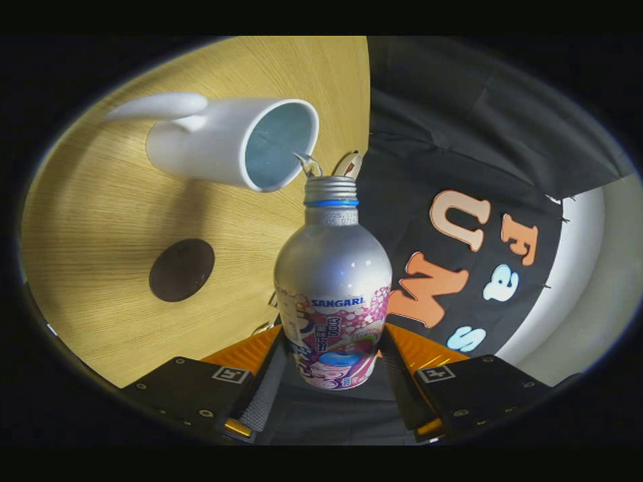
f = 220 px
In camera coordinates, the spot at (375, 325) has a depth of 11.3 cm.
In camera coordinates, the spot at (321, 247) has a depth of 10.5 cm.
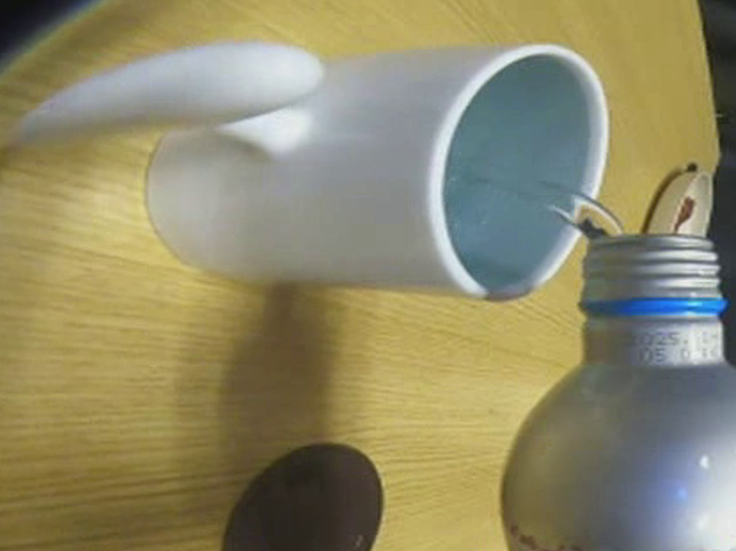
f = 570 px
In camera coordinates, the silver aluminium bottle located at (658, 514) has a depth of 7.6 cm.
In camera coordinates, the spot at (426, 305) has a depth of 30.9 cm.
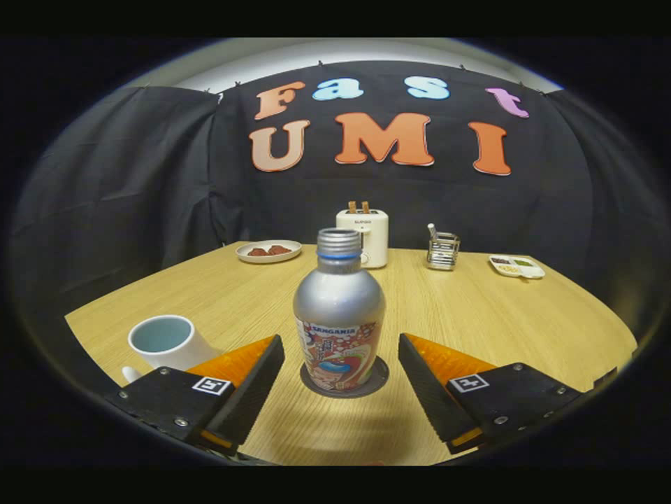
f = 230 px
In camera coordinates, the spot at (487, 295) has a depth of 40.0 cm.
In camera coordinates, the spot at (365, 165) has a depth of 84.5 cm.
